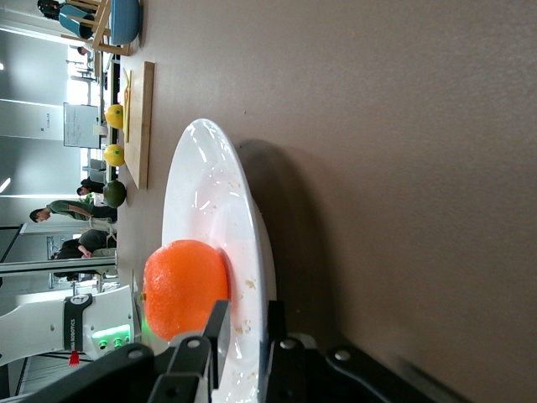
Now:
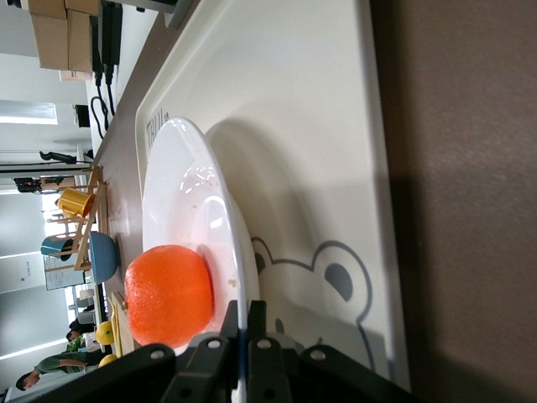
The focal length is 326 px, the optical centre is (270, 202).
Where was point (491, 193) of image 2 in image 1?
out of view
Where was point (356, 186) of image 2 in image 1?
out of view
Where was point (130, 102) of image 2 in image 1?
out of view
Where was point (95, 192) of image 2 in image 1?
out of view
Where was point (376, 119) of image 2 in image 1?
out of view
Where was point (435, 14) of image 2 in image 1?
out of view
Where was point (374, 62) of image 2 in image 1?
out of view
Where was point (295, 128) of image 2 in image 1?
out of view
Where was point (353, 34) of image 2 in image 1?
out of view
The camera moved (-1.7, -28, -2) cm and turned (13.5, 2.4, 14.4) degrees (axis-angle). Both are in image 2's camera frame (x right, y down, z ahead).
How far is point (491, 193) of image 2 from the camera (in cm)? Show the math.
Same point in image 1: out of view, so can't triangulate
Estimated depth ~ 9.2 cm
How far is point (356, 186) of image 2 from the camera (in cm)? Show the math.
Same point in image 1: out of view, so can't triangulate
Estimated depth ~ 13.1 cm
